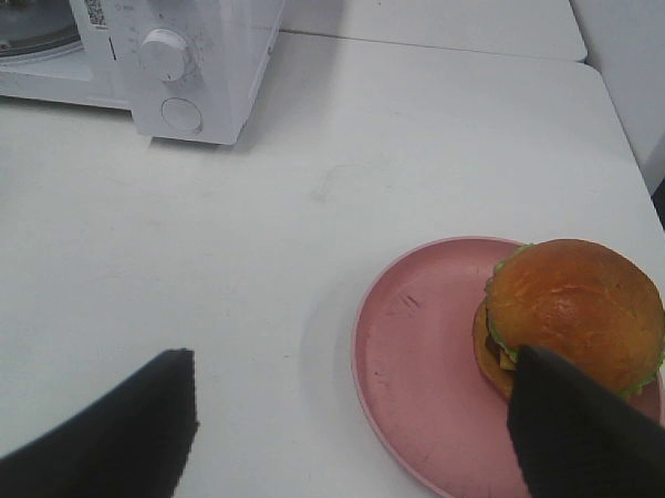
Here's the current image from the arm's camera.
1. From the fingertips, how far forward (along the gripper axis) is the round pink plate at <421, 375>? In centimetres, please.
22.9 centimetres or so.
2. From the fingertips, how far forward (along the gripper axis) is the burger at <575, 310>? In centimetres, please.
18.5 centimetres or so.
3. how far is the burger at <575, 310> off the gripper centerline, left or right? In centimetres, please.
13.3 centimetres to the right, roughly.
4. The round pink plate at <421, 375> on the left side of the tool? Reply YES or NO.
NO
